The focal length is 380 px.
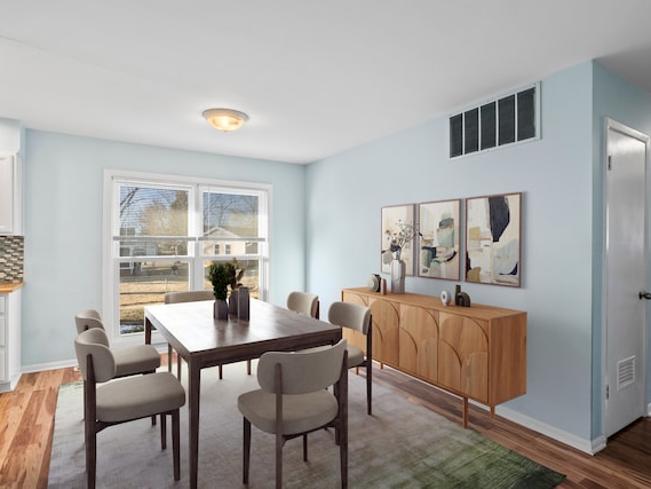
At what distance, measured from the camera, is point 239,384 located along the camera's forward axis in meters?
3.72

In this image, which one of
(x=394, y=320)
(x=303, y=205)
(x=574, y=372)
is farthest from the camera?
(x=303, y=205)

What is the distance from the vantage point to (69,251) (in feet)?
14.4

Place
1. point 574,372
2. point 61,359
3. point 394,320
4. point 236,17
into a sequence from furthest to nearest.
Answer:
point 61,359
point 394,320
point 574,372
point 236,17

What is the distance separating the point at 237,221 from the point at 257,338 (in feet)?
11.3

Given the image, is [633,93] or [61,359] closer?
[633,93]

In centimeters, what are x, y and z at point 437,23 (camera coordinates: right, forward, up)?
(64, 214, 126)

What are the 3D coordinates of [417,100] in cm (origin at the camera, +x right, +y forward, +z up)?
(80, 329, 126)

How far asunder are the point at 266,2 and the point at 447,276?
2.65 m

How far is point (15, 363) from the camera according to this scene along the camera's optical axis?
3913 millimetres

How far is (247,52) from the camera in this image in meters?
2.51

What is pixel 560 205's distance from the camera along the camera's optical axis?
269 cm

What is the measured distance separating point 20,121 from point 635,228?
5.71 metres

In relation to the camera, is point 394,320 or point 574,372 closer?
point 574,372

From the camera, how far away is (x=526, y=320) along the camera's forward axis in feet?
9.45

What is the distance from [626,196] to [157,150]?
16.2 ft

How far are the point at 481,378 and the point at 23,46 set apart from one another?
3781 millimetres

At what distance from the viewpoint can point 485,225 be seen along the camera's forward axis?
3185 mm

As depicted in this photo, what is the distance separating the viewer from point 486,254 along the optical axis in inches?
125

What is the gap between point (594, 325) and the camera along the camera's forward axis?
2.54 meters

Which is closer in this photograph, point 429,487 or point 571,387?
point 429,487

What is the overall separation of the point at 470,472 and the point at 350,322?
1363mm

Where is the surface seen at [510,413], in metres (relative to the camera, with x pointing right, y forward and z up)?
(1.49, 2.99, -1.36)
